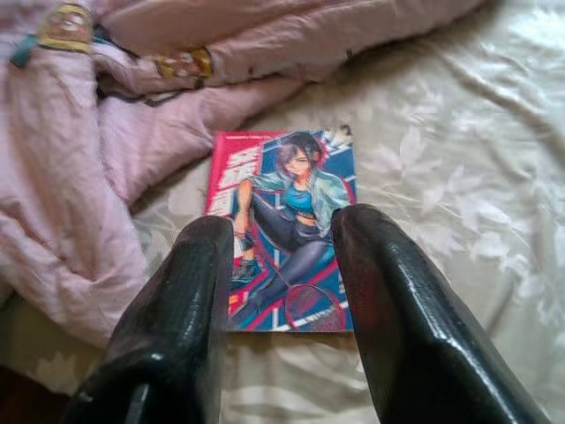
Which sits further from the lens, the spot at (512, 39) or the spot at (17, 93)? The spot at (512, 39).
Which sits further from the lens, the spot at (372, 227) or the spot at (252, 49)? The spot at (252, 49).
What's the depth of the spot at (257, 208) in this frame? It's about 33.9 cm away.
Depth of the spot at (304, 204) from the viewer? It's roughly 33.6 cm from the lens.
Check: the spot at (90, 49) nearer than 70 cm to camera? Answer yes or no. yes
